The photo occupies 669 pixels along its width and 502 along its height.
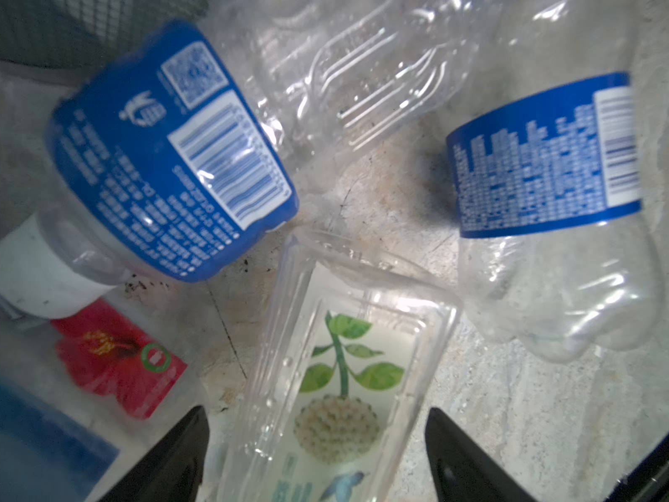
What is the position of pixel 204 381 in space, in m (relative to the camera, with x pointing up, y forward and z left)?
(-0.060, 0.132, 0.064)

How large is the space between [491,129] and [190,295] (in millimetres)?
138

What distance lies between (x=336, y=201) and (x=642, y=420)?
0.752ft

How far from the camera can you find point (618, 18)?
9.4 cm

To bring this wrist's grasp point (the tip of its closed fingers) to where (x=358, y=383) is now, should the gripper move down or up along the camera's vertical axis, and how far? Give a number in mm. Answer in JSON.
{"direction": "up", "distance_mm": 19}

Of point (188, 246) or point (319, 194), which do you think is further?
point (319, 194)

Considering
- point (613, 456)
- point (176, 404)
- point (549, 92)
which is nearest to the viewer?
point (549, 92)

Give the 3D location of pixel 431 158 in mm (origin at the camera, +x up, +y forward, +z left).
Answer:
(42, 144, -47)

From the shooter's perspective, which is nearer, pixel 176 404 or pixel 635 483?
pixel 176 404

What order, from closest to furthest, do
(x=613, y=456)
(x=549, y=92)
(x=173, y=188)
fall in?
(x=173, y=188) < (x=549, y=92) < (x=613, y=456)

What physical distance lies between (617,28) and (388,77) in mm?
74

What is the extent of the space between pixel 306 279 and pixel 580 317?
9.6cm

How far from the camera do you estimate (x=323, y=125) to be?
0.08m

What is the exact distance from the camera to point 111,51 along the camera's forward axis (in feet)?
0.30

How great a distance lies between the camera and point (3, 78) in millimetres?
107

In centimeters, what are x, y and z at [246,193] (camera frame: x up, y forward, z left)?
(1.4, 7.5, 2.4)

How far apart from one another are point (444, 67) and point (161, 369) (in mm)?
135

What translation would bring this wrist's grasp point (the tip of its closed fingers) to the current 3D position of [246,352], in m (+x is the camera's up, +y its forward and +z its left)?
(0.007, 0.043, 0.036)

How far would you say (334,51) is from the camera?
0.249ft

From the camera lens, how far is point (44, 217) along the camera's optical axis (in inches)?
2.96

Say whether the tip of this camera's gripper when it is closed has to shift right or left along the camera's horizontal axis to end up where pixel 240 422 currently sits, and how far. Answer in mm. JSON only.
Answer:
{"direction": "left", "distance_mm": 23}

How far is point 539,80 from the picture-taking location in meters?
0.09

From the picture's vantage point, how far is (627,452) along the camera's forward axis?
18.5 cm

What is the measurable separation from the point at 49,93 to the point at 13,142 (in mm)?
25

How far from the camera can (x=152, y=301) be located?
0.12 metres

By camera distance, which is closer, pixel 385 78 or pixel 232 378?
pixel 385 78

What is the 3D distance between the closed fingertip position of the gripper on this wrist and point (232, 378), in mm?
61
